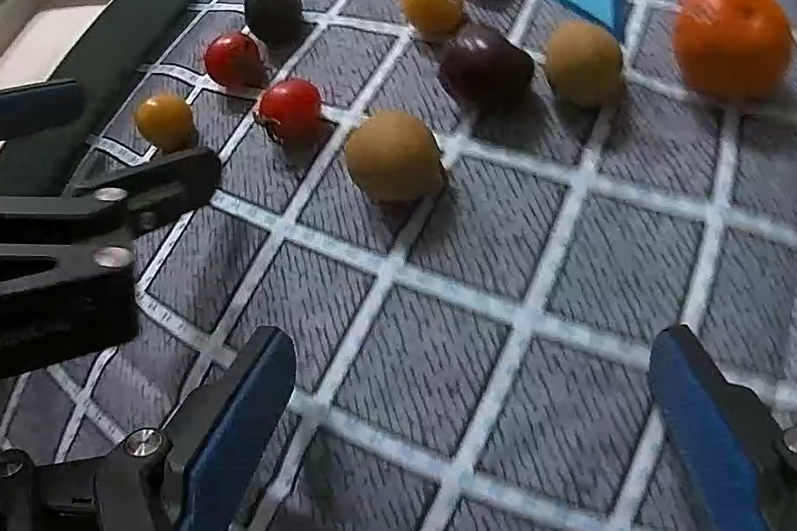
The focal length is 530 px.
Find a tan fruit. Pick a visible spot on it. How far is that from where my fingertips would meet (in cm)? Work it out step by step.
Where the fingertips would meet: at (474, 340), depth ≈ 12.9 cm
Tan fruit: at (393, 158), depth ≈ 13.6 cm
Ahead = object depth - fingertip depth = 13.6 - 12.9 = 0.7 cm
Right of the fingertips ≈ -2.1 cm
Down from the fingertips ≈ -4.6 cm
Total distance = √(ahead² + right² + down²) = √(0.7² + (-2.1)² + (-4.6)²) = 5.1 cm
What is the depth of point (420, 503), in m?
0.109
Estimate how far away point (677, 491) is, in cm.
10.1
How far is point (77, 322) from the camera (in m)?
0.078
